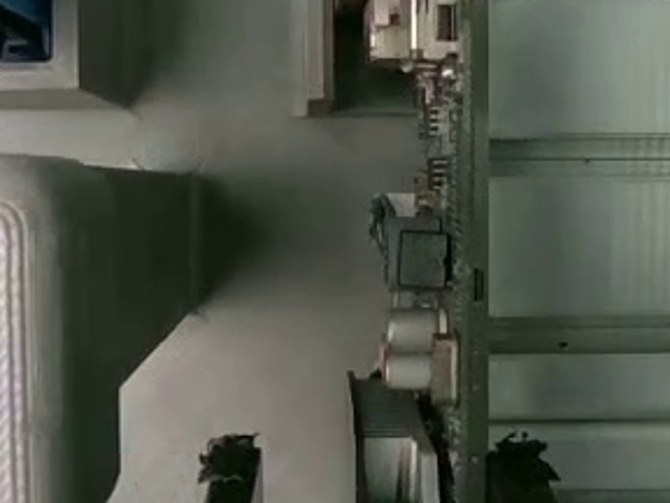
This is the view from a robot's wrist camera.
[INFO] the point at [526, 206] distance from the point at [594, 40] (cm): 3.9
[INFO] the point at [594, 40] distance to camera (cm): 20.1
[INFO] more distant: the point at [196, 96] or the point at [419, 462]: point at [196, 96]
[INFO] closest between the point at [459, 103] and the point at [666, 436]: point at [459, 103]
[INFO] the point at [205, 306] distance from viewpoint (cm): 20.1
